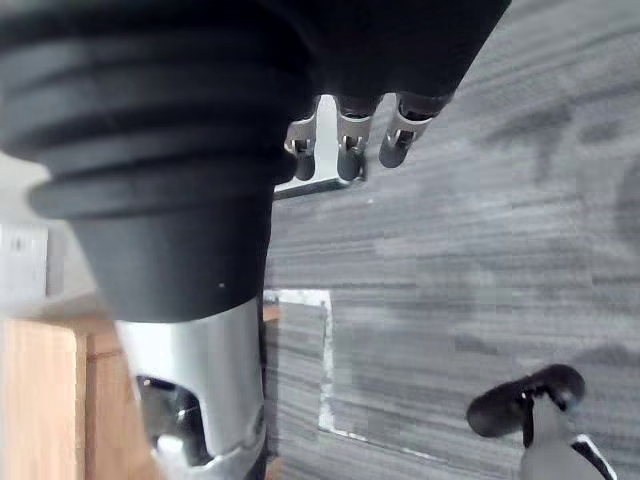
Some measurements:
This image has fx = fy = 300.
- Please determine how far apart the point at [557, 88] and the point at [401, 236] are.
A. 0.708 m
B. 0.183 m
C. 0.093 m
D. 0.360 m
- D. 0.360 m
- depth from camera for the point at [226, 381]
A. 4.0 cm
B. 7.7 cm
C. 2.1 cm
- B. 7.7 cm
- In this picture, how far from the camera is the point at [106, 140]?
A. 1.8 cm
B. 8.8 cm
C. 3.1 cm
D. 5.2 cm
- D. 5.2 cm
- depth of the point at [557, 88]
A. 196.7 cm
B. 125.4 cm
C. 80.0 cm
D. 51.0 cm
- D. 51.0 cm
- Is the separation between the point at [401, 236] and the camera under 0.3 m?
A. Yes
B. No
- B. No
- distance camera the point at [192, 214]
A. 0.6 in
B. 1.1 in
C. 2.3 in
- C. 2.3 in
